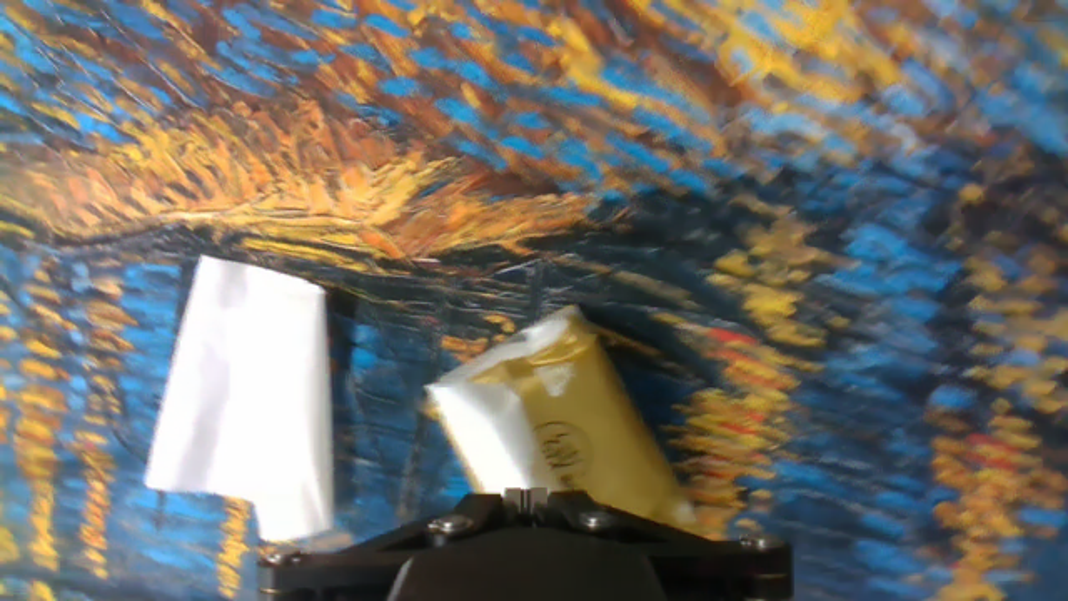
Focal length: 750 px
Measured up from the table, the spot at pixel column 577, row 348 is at 4.6 cm.
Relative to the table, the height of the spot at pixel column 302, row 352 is 1.7 cm.
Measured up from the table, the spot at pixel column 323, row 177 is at 0.0 cm.
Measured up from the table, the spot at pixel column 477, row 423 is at 6.8 cm.
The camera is 40.1 cm above the table.
